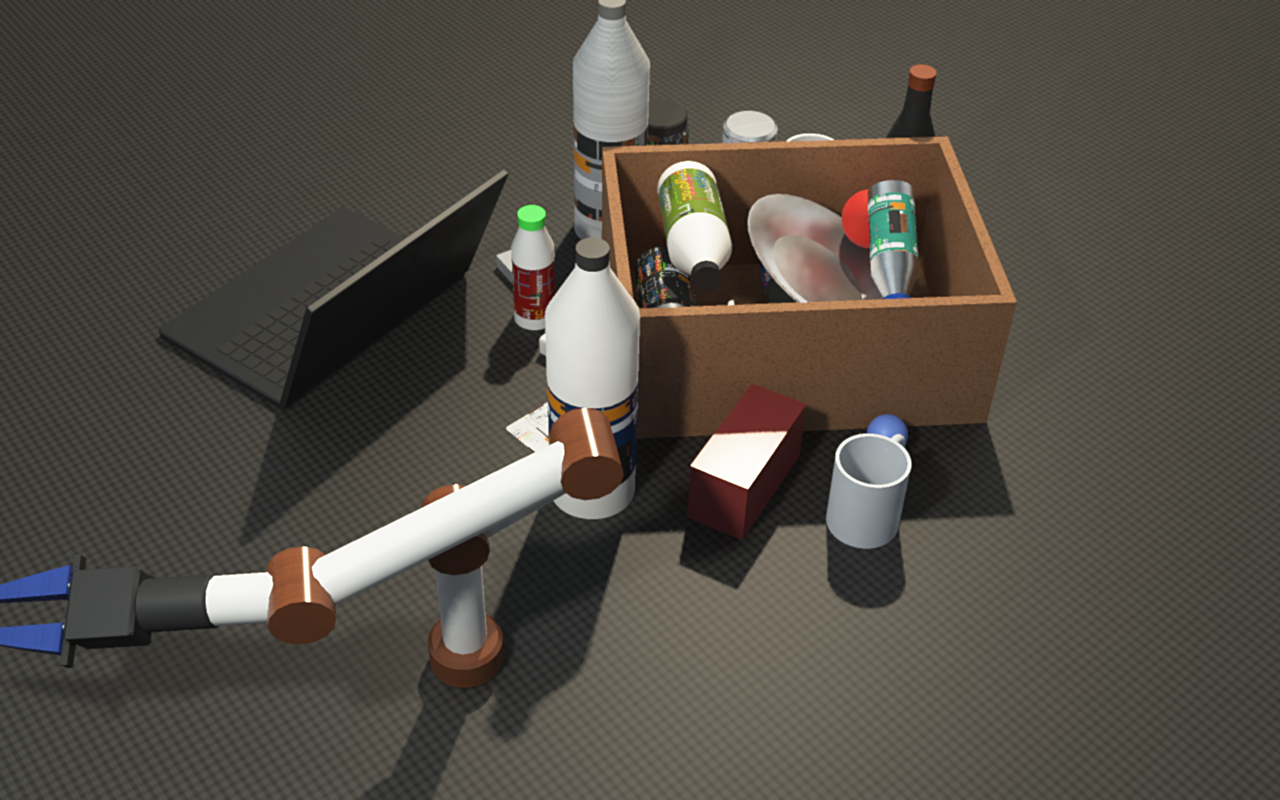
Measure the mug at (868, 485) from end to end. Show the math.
Physical size ≈ 11.3 cm
Edges: (859, 547), (877, 435)
Size in pixels = √((877 - 859)² + (547 - 435)²) = 113 px
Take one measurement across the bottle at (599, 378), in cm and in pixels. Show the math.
Physical size ≈ 8.5 cm
Edges: (547, 378), (637, 378)
Size in pixels = 637 - 547 = 90 px
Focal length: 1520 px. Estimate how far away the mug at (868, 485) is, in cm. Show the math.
Depth = focal length · physical size / size in pixels = 1520 · 11.3 / 113 = 152.0 cm
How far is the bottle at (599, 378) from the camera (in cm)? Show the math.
Depth = focal length · physical size / size in pixels = 1520 · 8.5 / 90 = 143.6 cm
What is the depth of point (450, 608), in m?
1.32
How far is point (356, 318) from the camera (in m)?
1.61
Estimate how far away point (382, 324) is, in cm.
169.5
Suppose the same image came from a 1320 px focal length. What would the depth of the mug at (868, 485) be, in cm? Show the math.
Depth = focal length · physical size / size in pixels = 1320 · 11.3 / 113 = 132.0 cm
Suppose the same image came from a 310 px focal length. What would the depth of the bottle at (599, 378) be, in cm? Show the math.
Depth = focal length · physical size / size in pixels = 310 · 8.5 / 90 = 29.3 cm
